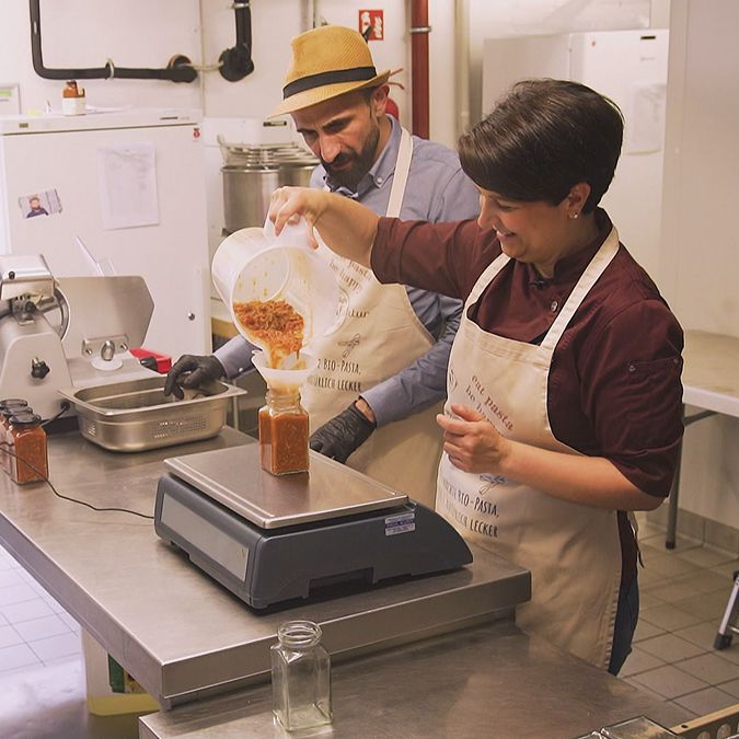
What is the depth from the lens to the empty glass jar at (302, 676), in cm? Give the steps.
Edge pixels: (299, 620), (302, 733)
Actual span across the view ~ 14.2 cm
Span in pixels = sqrt((302 - 299)**2 + (733 - 620)**2) = 113 px
Focal length ~ 1160 px
Distance = focal length * actual span / span in pixels = 1160 * 14.2 / 113 = 145.8 cm
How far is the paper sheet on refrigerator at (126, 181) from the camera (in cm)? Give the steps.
Edge pixels: (129, 145), (129, 228)
Actual span across the view ~ 34.8 cm
Span in pixels = 228 - 145 = 83 px
Distance = focal length * actual span / span in pixels = 1160 * 34.8 / 83 = 486.4 cm
